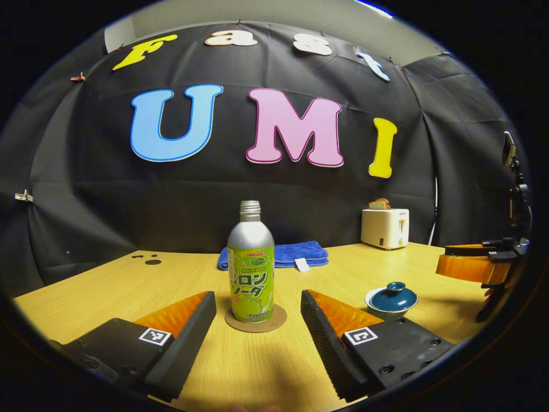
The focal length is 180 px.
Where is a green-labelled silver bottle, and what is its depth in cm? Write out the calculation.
Position in the image: (250, 269)
Endpoints: (227, 262), (274, 262)
Apparent size = 274 - 227 = 47 px
Physical size: about 5.7 cm
Depth = focal length * physical size / apparent size = 180 * 5.7 / 47 = 21.8 cm
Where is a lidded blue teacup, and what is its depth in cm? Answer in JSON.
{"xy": [391, 298], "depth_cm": 15.3}
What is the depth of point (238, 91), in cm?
49.0
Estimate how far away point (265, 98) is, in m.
0.503
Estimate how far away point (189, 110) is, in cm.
46.9
